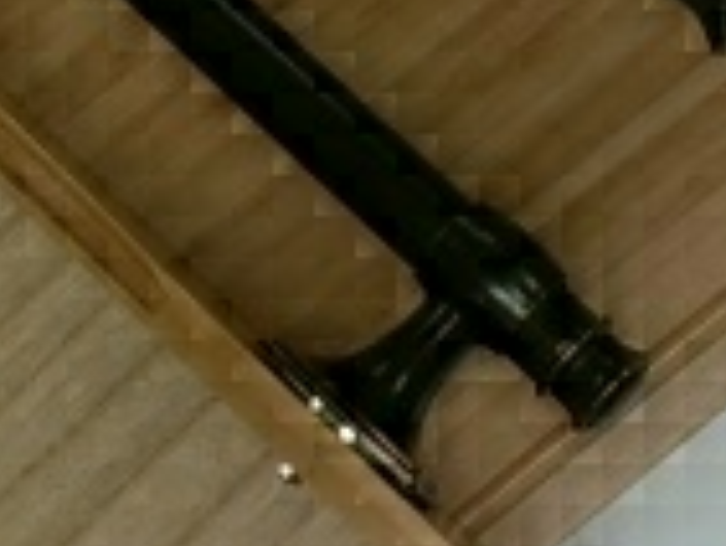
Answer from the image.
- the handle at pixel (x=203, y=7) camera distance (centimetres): 39
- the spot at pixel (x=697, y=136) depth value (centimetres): 43
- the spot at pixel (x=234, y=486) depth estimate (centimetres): 43
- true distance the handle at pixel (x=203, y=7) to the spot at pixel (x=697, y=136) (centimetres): 14
